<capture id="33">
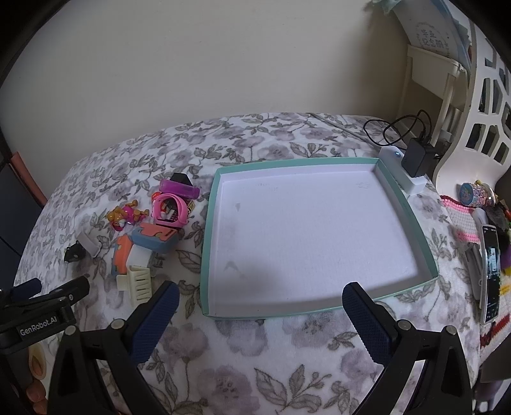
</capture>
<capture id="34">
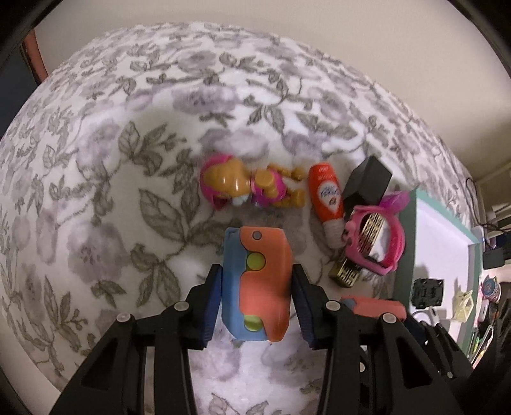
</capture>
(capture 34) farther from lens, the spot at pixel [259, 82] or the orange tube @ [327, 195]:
The spot at pixel [259, 82]
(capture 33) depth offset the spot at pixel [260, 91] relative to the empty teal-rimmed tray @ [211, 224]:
208 mm
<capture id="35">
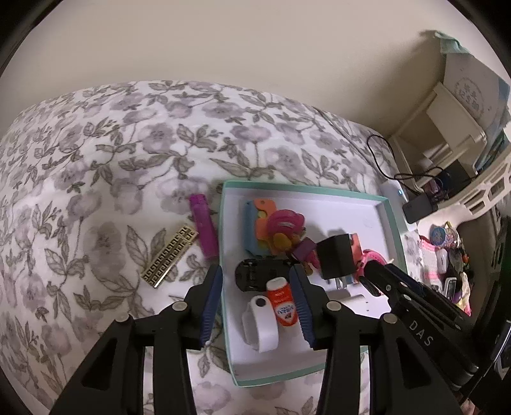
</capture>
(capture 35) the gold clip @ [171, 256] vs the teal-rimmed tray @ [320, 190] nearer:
The gold clip
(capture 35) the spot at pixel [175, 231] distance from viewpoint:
220 mm
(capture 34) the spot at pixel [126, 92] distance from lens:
178 mm
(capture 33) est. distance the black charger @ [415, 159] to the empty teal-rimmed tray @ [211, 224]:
349 mm
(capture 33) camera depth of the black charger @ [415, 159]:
242 mm
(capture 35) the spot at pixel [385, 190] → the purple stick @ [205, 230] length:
353 mm
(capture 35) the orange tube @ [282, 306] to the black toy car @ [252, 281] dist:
41 mm
